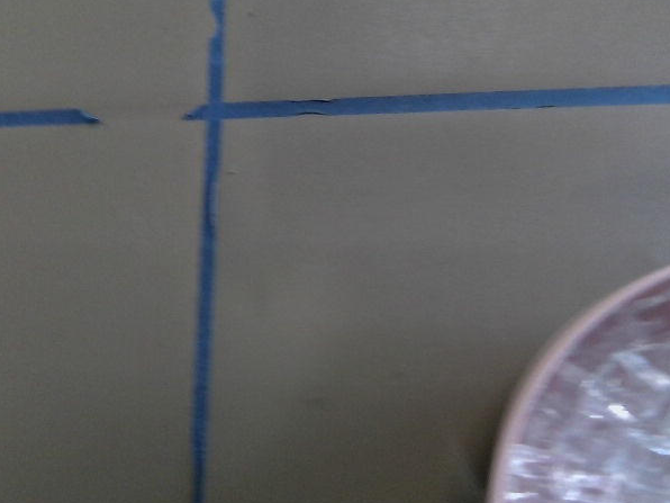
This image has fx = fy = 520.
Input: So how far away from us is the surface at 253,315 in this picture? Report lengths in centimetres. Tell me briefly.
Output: Seen from the camera, the surface at 253,315 lies at a depth of 30.7 centimetres.
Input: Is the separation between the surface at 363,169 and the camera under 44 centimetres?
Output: Yes.
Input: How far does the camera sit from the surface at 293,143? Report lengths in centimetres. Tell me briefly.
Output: Seen from the camera, the surface at 293,143 lies at a depth of 30.7 centimetres.
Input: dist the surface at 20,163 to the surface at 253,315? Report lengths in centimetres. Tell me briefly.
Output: Going straight from the surface at 20,163 to the surface at 253,315 covers 18.0 centimetres.
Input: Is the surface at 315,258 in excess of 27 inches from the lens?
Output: No.
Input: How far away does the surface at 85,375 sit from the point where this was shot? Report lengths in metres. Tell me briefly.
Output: In this image, the depth of the surface at 85,375 is roughly 0.320 metres.
